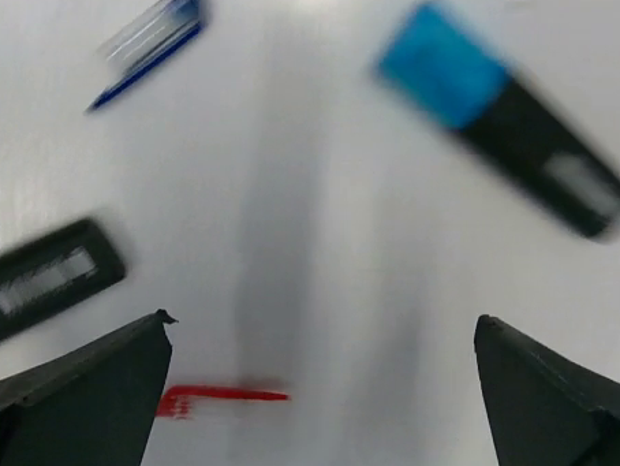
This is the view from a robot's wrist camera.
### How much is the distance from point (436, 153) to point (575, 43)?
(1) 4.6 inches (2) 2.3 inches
(2)

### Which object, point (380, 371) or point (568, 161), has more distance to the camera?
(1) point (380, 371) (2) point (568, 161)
(1)

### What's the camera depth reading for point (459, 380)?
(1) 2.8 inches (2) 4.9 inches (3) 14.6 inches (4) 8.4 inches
(4)

